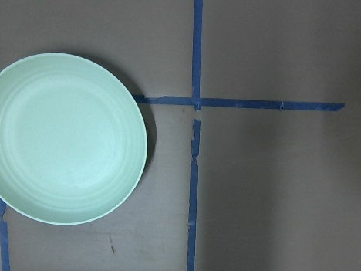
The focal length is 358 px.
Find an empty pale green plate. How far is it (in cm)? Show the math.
Pixel: (60, 138)
Opposite edges: (59, 52), (59, 224)
Size in pixels = 224 - 52 = 172 px
Real size ≈ 20.3 cm
Distance = focal length · real size / size in pixels = 358 · 20.3 / 172 = 42.3 cm
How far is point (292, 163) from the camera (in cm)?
46.2
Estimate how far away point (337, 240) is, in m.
0.484
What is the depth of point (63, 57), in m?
0.402
